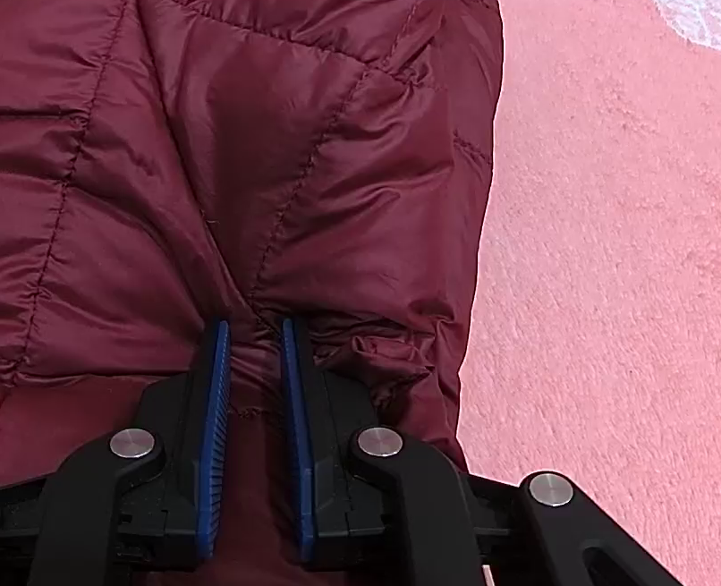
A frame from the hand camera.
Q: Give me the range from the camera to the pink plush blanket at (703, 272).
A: 6.4 in
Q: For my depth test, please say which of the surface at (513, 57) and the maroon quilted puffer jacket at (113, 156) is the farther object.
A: The surface at (513, 57)
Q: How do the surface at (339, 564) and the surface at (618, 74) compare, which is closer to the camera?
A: The surface at (339, 564)
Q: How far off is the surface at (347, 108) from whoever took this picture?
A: 4.1 in
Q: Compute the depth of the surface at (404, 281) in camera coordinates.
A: 4.3 in
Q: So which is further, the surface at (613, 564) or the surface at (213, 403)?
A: The surface at (213, 403)
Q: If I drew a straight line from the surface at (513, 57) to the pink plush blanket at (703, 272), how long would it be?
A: 4.9 in
